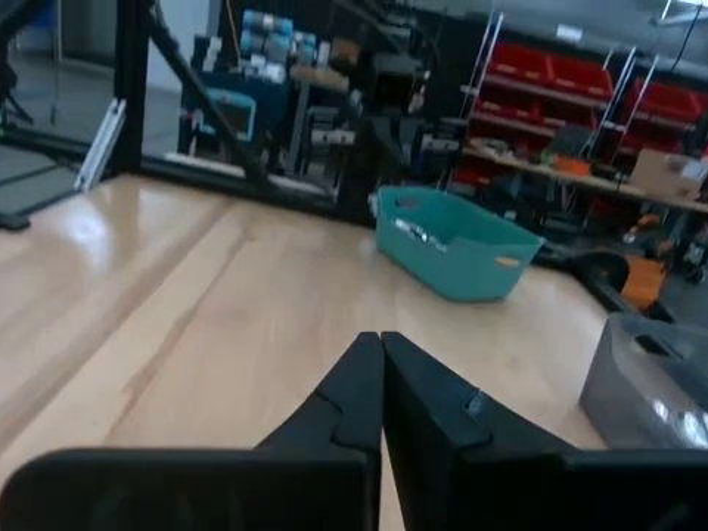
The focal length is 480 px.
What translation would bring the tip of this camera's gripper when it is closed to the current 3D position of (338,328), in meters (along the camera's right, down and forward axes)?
(-0.021, 0.040, 0.339)

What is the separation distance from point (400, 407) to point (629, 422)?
359 mm

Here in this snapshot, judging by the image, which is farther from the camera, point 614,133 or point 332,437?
point 614,133

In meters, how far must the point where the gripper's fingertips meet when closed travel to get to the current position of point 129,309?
0.34

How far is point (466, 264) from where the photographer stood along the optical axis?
54.1 centimetres

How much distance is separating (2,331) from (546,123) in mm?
4250

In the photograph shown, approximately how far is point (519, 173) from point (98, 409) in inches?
138.90

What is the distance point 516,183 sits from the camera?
334.8 centimetres

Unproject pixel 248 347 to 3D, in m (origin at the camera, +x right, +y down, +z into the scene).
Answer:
(-0.086, 0.066, 0.384)

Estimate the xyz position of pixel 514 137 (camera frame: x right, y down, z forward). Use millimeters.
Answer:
(1337, -1070, 4073)

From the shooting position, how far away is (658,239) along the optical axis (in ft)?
10.01

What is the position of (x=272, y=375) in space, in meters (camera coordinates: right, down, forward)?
(-0.062, 0.083, 0.360)

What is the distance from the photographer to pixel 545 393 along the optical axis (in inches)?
17.05

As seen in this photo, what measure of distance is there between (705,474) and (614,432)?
15.96 inches

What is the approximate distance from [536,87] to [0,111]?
13.156 ft

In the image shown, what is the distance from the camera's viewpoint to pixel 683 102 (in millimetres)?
3952

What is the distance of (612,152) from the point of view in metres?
4.14

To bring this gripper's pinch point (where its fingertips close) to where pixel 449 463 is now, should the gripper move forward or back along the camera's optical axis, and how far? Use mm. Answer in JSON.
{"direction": "back", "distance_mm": 47}

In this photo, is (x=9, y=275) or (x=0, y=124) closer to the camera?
(x=9, y=275)

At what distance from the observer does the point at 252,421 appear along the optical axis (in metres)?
0.31

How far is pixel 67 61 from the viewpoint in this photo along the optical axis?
156.16 inches

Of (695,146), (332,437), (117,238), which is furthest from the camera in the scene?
(695,146)

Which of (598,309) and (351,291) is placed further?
(598,309)

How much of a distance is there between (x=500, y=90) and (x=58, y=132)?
3.91 metres

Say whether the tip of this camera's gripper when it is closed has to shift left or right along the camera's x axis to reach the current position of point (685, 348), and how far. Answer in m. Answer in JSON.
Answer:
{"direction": "right", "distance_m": 0.295}

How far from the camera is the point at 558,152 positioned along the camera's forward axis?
3626mm

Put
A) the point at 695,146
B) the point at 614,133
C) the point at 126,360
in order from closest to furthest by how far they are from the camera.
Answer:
the point at 126,360 < the point at 695,146 < the point at 614,133
